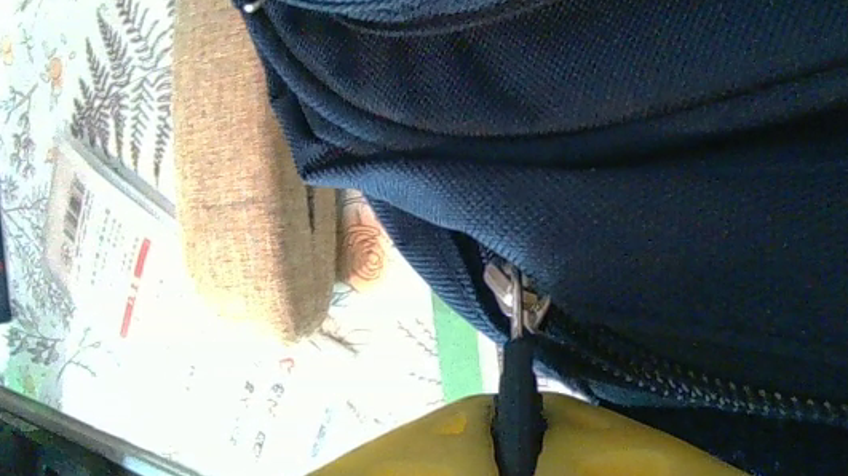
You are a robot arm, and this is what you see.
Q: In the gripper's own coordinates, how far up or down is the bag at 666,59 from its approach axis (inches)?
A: Up by 2.0 in
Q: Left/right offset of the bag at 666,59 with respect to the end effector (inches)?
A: Right by 0.9 in
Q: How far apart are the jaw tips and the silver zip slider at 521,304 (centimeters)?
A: 1.8 cm
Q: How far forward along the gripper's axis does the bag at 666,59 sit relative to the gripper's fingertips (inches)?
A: 0.8 in
